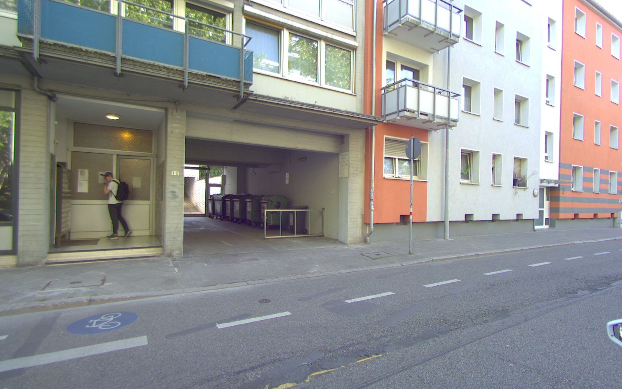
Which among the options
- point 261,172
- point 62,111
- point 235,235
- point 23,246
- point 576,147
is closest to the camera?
point 23,246

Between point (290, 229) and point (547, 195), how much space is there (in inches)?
563

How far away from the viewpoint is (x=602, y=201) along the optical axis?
19801mm

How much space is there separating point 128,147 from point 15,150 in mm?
3108

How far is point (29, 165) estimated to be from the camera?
243 inches

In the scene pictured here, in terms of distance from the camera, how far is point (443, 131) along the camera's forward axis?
39.7ft

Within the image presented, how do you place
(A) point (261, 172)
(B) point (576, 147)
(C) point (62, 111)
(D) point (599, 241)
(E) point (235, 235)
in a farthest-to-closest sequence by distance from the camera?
(B) point (576, 147) → (A) point (261, 172) → (D) point (599, 241) → (E) point (235, 235) → (C) point (62, 111)

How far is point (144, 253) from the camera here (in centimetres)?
743

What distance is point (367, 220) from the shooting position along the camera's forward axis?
10219 millimetres

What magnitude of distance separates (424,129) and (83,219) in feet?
36.3

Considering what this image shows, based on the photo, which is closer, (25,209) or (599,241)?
(25,209)

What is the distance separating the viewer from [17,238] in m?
6.10

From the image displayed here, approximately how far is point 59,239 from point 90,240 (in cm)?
70

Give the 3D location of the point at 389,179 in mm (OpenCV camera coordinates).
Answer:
(2579, -557, 10749)

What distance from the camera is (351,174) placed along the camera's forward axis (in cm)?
1010

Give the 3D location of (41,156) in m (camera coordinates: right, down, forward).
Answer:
(-5.34, -0.76, 6.26)

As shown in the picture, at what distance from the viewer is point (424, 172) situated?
38.3 feet

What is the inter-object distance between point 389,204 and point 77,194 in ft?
30.1

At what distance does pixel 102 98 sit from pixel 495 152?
14630 millimetres

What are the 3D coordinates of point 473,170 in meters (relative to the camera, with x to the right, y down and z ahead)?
(6.70, -1.05, 13.36)

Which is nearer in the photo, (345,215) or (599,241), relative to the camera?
(345,215)

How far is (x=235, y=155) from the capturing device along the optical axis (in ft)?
44.1

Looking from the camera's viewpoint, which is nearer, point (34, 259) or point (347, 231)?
point (34, 259)
